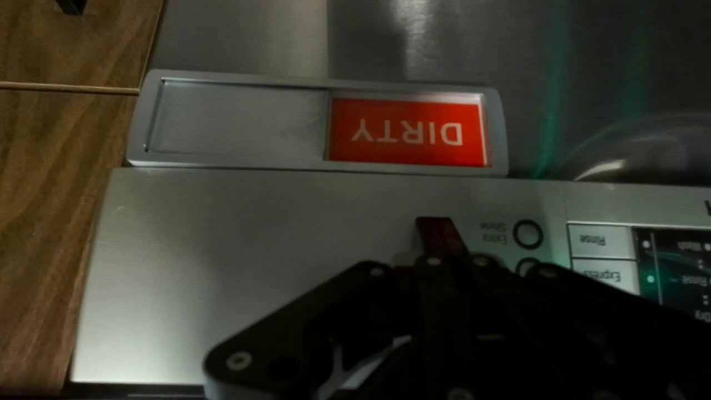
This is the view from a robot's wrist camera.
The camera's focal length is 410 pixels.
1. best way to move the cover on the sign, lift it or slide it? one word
Slide
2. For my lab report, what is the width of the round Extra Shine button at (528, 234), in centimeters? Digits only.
1.3
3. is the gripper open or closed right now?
looks closed
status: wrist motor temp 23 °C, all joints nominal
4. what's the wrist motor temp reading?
23 °C
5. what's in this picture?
A dark gripper in front of a metallic appliance control panel, with a sliding sign above the panel and wood-look surfaces at the left.
